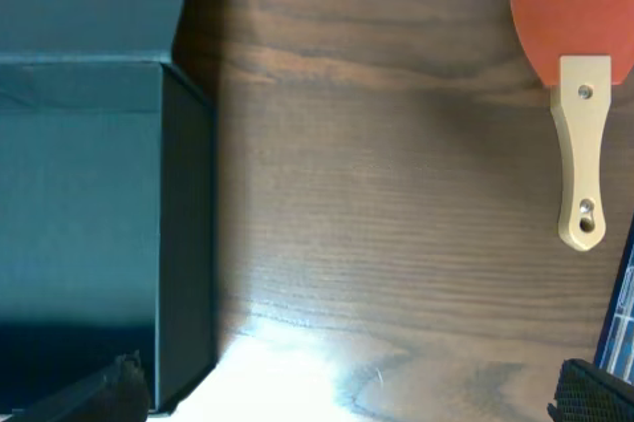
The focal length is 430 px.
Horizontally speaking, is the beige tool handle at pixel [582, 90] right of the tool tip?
Yes.
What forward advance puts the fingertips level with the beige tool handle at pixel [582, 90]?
22.6 centimetres.
